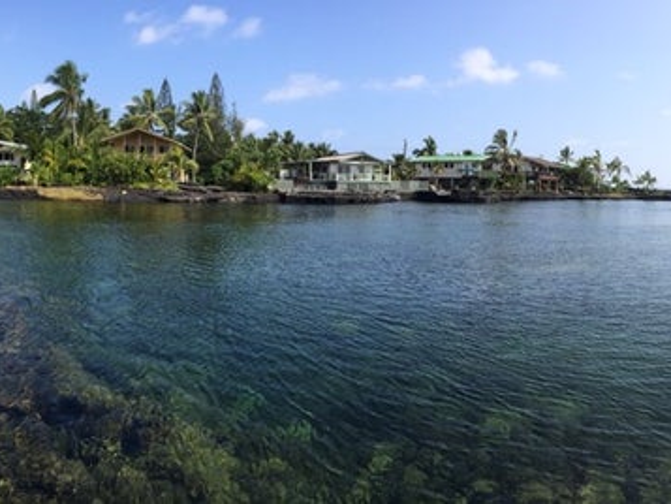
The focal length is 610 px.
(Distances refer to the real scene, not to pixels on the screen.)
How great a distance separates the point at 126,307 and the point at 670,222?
234ft

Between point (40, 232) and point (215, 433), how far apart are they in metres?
37.4

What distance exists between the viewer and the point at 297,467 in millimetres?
9891

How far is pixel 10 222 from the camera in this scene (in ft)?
164

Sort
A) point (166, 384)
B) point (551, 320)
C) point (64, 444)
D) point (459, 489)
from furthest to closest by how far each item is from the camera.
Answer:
1. point (551, 320)
2. point (166, 384)
3. point (64, 444)
4. point (459, 489)

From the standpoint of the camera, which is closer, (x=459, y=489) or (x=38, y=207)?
(x=459, y=489)

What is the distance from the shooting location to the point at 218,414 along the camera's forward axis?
12144mm

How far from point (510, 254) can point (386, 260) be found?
904cm

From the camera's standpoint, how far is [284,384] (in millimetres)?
13845

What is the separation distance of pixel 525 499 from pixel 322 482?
3.06m

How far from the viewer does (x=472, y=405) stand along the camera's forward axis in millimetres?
12313

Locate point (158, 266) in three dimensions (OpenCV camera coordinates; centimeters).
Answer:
(-837, 69, 3120)

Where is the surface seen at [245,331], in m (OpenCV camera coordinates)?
(-2.57, 2.38, 18.64)

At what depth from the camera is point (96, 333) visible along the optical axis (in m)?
18.3

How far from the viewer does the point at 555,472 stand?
9300 mm

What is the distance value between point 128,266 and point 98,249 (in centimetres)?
665

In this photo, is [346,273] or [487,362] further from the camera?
[346,273]

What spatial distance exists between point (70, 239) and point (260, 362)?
1131 inches

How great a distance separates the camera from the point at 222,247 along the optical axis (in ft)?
128

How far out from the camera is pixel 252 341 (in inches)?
692

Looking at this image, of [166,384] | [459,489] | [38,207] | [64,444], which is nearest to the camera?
[459,489]

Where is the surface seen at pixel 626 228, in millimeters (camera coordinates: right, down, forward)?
(31535, -2546, 61682)

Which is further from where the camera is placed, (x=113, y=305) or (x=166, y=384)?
(x=113, y=305)
